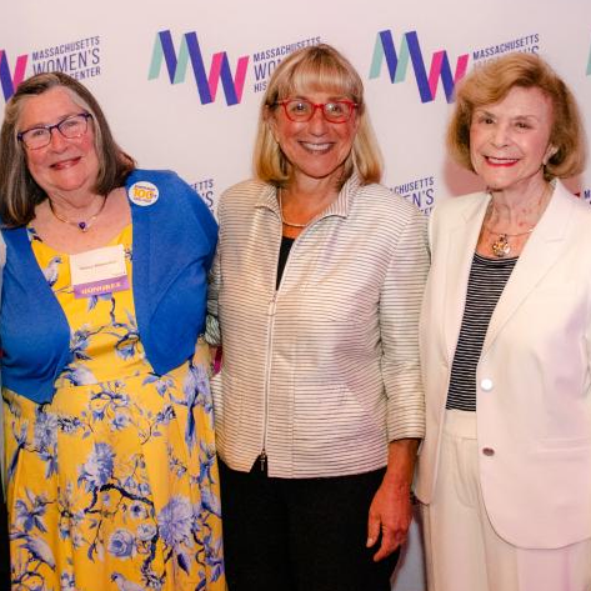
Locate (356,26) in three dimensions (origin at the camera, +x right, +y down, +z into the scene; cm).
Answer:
(19, -86, 302)

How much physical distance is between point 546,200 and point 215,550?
1161 mm

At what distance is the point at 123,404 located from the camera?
7.46ft

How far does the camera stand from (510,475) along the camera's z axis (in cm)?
198

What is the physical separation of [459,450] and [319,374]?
0.35 metres

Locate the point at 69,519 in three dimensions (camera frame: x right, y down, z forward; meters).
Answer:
(-0.52, 0.52, 2.29)

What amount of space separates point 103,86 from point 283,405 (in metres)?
1.44

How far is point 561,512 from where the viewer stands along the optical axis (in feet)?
6.51

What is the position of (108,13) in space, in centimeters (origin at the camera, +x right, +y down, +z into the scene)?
(-60, -90, 306)

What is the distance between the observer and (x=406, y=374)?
2.21 metres

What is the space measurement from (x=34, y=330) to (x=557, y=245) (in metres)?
1.18

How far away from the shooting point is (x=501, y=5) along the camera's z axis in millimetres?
2974

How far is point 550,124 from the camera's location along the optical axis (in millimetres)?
2035

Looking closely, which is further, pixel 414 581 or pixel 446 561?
pixel 414 581

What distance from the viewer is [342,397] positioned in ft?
7.12

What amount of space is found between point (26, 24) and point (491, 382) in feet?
6.51

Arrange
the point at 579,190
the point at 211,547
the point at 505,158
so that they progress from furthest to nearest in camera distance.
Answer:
1. the point at 579,190
2. the point at 211,547
3. the point at 505,158

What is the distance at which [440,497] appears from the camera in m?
2.12

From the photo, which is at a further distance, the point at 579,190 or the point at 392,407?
the point at 579,190

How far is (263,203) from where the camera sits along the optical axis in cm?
230

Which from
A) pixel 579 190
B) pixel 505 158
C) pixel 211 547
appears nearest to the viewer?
pixel 505 158

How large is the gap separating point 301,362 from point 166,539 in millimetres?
556

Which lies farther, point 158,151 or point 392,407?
point 158,151
